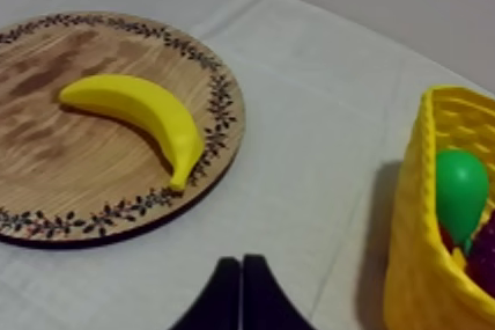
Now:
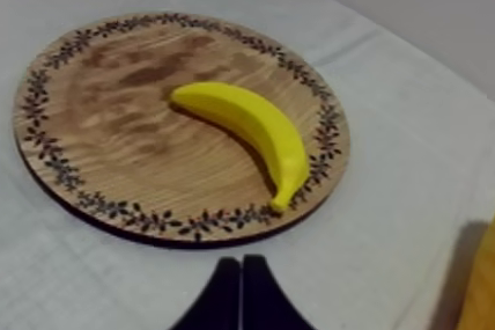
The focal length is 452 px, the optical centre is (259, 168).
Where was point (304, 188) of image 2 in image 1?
[203, 162]
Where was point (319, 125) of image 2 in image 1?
[211, 97]
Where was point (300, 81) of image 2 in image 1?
[187, 57]
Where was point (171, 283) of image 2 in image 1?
[86, 283]
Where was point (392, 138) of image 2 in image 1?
[290, 95]
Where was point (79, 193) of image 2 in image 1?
out of view
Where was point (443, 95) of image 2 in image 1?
[340, 44]
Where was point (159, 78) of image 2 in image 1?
[47, 82]
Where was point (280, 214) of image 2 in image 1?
[181, 193]
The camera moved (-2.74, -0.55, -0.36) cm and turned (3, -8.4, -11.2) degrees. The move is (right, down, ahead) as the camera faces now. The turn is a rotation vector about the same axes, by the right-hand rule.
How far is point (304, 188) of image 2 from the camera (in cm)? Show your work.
In image 1: (203, 162)
Lens distortion: small
Corrected for the turn = (203, 162) rotated by (-3, 8.4, 11.2) degrees = (269, 181)
Disparity in x = 269 - 304 = -35 px
Pixels from centre = 269 - 259 = 10 px
Depth = (focal length * move right - pixels from centre * move ahead) / disparity = (452 * (-2.74) - 10 * (-0.36)) / (-35) = (-1238.48 - (-3.6)) / (-35) = -1234.88 / (-35) = 35.3 cm
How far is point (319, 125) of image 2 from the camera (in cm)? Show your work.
In image 1: (211, 97)
Lens distortion: small
Corrected for the turn = (211, 97) rotated by (-3, 8.4, 11.2) degrees = (289, 120)
Disparity in x = 289 - 319 = -30 px
Pixels from centre = 289 - 259 = 30 px
Depth = (focal length * move right - pixels from centre * move ahead) / disparity = (452 * (-2.74) - 30 * (-0.36)) / (-30) = (-1238.48 - (-10.8)) / (-30) = -1227.68 / (-30) = 40.9 cm
